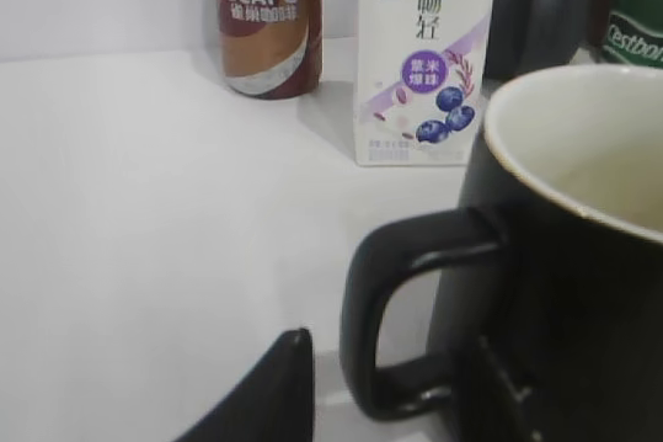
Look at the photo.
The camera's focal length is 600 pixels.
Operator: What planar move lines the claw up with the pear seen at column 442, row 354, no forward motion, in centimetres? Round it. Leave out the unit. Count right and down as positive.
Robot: Can't see any pear.
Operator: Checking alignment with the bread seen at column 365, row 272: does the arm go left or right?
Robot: No bread in view.
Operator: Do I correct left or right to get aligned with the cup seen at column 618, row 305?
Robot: right
